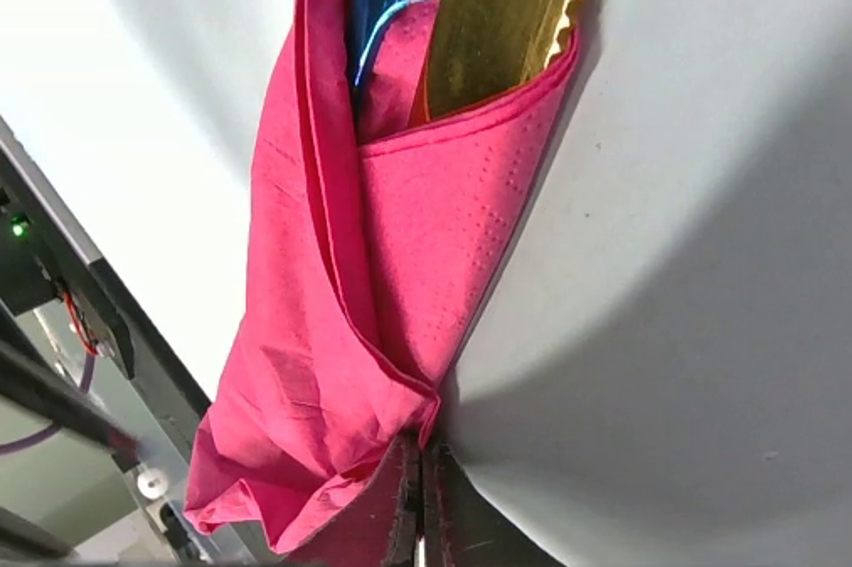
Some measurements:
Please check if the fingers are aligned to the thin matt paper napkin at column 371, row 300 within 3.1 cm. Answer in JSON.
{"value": false}
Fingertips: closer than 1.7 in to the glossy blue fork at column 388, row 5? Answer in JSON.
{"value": false}
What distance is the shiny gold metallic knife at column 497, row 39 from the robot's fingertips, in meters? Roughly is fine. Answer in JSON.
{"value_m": 0.09}
